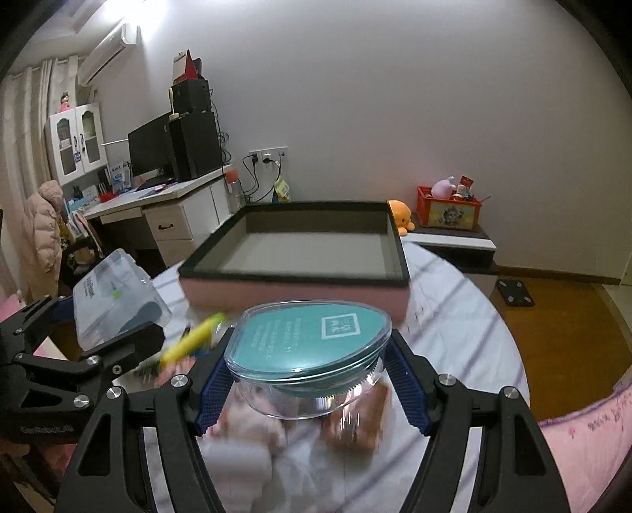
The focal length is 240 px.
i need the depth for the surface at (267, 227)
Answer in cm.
46.4
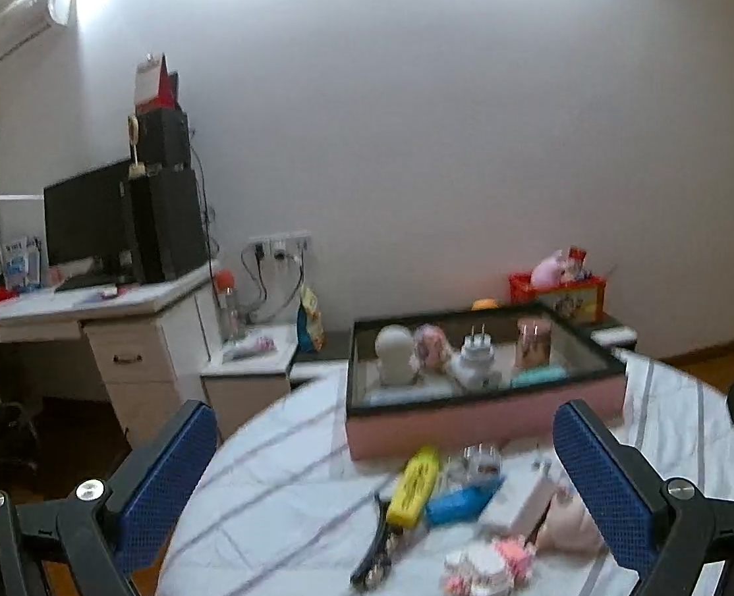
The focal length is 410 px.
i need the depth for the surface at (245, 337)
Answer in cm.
143.5
